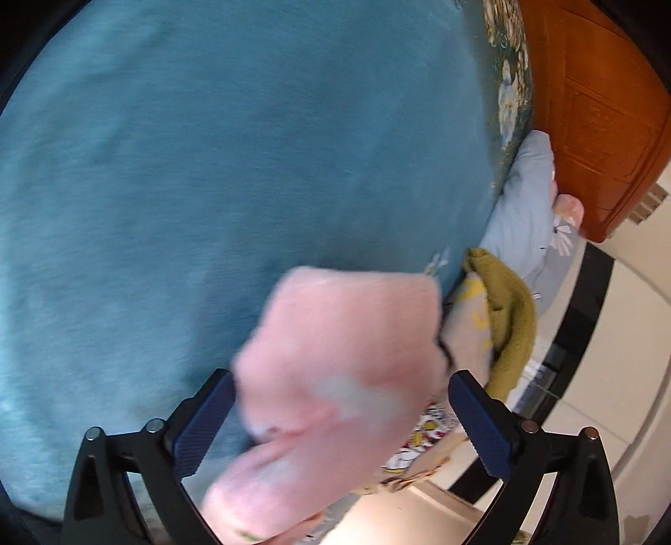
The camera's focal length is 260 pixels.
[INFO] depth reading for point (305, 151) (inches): 3.9
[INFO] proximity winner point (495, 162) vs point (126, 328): point (126, 328)
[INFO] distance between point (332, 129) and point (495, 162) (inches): 17.6
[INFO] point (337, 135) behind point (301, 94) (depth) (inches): 1.0
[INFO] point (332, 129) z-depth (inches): 4.1
